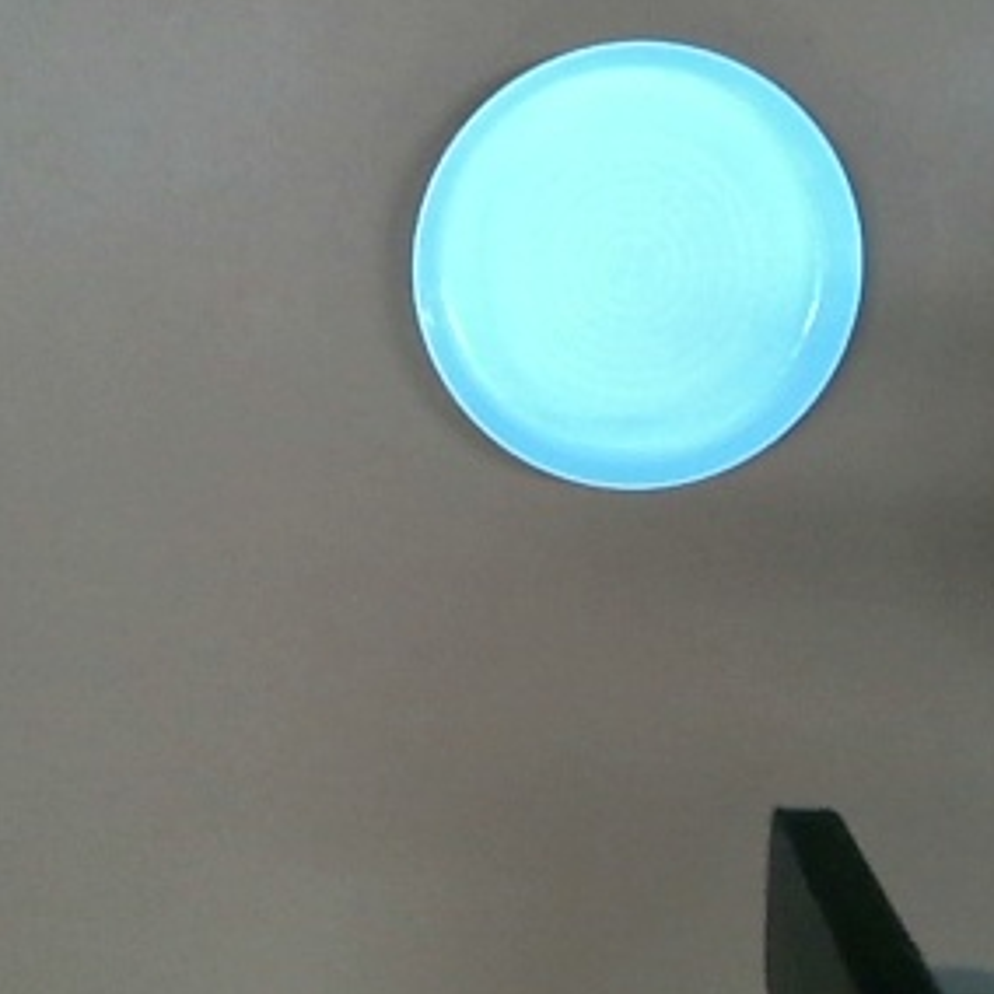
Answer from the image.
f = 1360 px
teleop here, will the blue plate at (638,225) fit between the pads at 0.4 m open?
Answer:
Yes.
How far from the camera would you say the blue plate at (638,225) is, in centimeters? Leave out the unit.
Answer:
57
